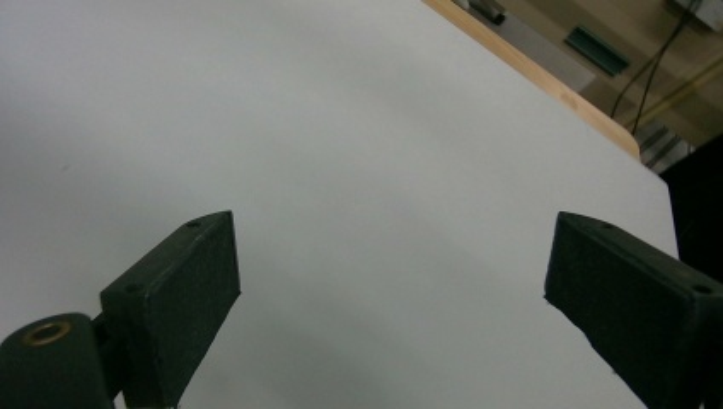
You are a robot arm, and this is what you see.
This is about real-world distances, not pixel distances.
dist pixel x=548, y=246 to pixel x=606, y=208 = 4 in
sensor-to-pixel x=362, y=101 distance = 10 in
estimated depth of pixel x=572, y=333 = 8 in
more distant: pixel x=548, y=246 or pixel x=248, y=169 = Pixel x=548, y=246
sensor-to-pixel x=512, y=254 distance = 9 in
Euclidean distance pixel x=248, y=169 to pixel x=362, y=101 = 4 in
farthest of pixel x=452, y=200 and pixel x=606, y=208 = Pixel x=606, y=208
